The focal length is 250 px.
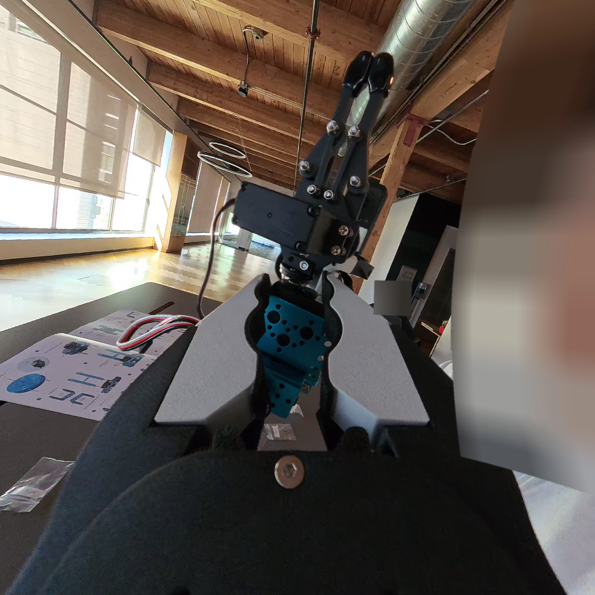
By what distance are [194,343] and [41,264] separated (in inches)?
190.36

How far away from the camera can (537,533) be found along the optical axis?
26.4 cm

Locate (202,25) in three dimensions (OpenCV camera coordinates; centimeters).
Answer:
(-115.6, -331.2, 303.7)

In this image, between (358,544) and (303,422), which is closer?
(358,544)

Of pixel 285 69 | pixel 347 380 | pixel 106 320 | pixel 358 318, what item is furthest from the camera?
pixel 285 69

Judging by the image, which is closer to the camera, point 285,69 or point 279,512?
point 279,512

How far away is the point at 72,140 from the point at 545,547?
5.597 meters

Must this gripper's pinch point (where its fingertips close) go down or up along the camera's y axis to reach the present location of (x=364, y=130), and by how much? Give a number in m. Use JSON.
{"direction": "up", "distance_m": 0.066}

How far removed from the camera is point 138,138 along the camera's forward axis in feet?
15.965

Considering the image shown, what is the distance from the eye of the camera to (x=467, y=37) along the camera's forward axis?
5.552ft

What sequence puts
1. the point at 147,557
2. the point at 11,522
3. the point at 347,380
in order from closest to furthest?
1. the point at 147,557
2. the point at 347,380
3. the point at 11,522

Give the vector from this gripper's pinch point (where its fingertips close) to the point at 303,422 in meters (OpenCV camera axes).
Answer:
(0.014, 0.284, 0.388)

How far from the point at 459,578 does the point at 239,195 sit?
0.451 feet

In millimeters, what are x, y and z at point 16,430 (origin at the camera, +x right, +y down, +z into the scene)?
(-392, 186, 349)

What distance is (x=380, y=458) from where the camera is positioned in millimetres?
52

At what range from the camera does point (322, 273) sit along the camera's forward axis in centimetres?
14.4

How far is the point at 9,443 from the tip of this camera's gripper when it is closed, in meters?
0.468

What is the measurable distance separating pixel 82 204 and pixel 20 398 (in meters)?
5.296

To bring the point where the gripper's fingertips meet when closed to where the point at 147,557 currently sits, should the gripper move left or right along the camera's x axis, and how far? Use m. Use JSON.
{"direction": "left", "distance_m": 0.023}

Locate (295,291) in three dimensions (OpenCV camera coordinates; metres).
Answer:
(-0.001, -0.003, 0.145)

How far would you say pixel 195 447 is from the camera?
0.061m

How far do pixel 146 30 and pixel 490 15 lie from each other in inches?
156.82

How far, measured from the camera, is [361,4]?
2.175 m

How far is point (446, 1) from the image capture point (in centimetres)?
127.9

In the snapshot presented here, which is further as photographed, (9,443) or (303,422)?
(303,422)

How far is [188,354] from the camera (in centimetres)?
8.2
